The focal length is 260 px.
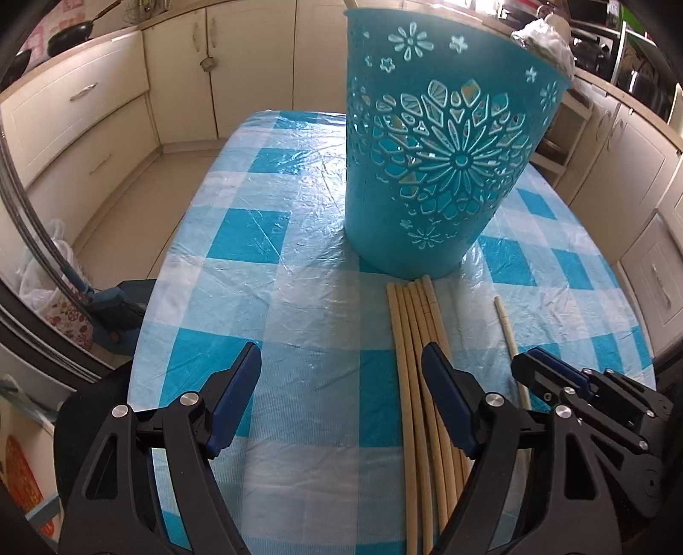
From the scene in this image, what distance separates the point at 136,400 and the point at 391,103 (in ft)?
0.662

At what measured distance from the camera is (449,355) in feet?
0.472

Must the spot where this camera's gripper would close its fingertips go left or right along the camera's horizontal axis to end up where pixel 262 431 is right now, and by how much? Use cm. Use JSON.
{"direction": "left", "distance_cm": 3.9}

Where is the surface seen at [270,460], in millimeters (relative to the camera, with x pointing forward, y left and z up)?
(104, 34, -90)

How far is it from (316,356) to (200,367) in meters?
0.068

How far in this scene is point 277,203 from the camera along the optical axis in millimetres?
215

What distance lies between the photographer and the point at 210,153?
3.473ft

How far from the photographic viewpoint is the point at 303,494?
0.094m

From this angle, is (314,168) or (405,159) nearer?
(405,159)

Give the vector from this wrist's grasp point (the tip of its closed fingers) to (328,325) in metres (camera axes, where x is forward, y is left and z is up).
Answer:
(0.023, 0.007, 0.007)

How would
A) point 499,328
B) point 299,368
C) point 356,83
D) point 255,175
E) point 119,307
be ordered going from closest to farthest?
point 356,83 < point 299,368 < point 499,328 < point 255,175 < point 119,307

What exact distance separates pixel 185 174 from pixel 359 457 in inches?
48.11

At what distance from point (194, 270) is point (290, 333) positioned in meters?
0.085

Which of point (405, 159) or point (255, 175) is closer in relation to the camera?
point (405, 159)

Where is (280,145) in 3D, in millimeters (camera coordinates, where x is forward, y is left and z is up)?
(275, 70, 155)

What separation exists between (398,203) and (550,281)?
0.188 metres

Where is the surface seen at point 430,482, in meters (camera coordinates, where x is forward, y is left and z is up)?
(0.099, -0.047, -0.106)

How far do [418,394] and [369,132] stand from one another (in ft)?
0.453

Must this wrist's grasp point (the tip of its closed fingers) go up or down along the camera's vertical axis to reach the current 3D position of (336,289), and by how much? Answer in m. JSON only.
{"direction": "up", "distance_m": 0.027}

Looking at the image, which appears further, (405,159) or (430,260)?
(430,260)

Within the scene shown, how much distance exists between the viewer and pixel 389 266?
17.5 centimetres

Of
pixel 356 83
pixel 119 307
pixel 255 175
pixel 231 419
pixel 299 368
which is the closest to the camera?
pixel 231 419

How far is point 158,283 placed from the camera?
0.156m

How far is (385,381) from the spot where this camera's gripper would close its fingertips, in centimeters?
3.4

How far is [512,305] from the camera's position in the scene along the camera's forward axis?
6.85 inches

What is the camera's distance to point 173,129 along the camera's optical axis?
944mm

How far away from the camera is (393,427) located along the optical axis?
0.120 meters
